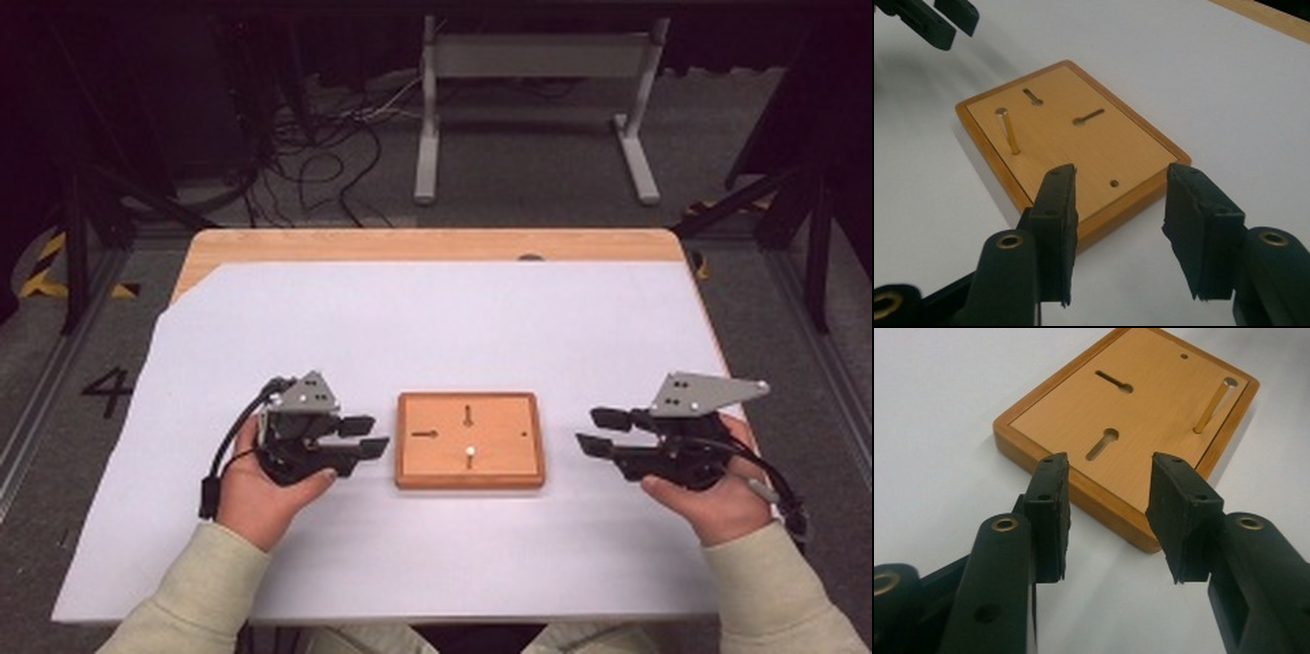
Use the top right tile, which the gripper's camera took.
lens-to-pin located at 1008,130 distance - 8.8 in
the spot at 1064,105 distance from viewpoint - 10.4 in
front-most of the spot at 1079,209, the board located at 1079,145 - the spot at 1079,209
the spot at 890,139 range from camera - 10.8 in
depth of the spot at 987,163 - 10.0 in
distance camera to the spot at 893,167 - 10.0 in
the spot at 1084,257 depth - 7.9 in
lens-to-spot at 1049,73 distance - 11.6 in
